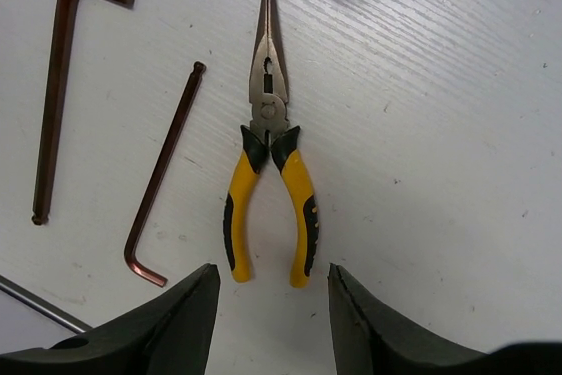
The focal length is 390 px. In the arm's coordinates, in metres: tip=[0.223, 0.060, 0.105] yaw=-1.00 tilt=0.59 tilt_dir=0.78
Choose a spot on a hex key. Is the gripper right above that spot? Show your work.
Hex key: at (50, 133)
Where the gripper would land: (299, 214)
Gap right in the image ≈ -0.159 m
Gap up in the image ≈ 0.044 m
Image right, in the arm's axes = (cos(yaw), sin(yaw)) = (cos(-1.00), sin(-1.00)) = (0.540, -0.841)
Image up, in the arm's axes = (-sin(yaw), cos(yaw)) = (0.841, 0.540)
Move = gap right × image right + gap up × image up = -0.159 × (0.540, -0.841) + 0.044 × (0.841, 0.540) = (-0.049, 0.157) m
New position = tip + move = (0.223, 0.060) + (-0.049, 0.157) = (0.174, 0.217) m
Length of the move = √((-0.049)² + 0.157²) = 0.164 m
Lined up (within 0.02 m)? 0.164 ≥ 0.02, so no
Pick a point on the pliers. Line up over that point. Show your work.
Pliers: at (267, 134)
Where the gripper would land: (299, 214)
Gap right in the image ≈ -0.020 m
Gap up in the image ≈ 0.045 m
Image right, in the arm's axes = (cos(yaw), sin(yaw)) = (cos(-1.00), sin(-1.00)) = (0.540, -0.841)
Image up, in the arm's axes = (-sin(yaw), cos(yaw)) = (0.841, 0.540)
Move = gap right × image right + gap up × image up = -0.020 × (0.540, -0.841) + 0.045 × (0.841, 0.540) = (0.027, 0.041) m
New position = tip + move = (0.223, 0.060) + (0.027, 0.041) = (0.250, 0.101) m
Length of the move = √(0.027² + 0.041²) = 0.049 m
Lined up before moving (within 0.02 m)? 0.049 ≥ 0.02, so no
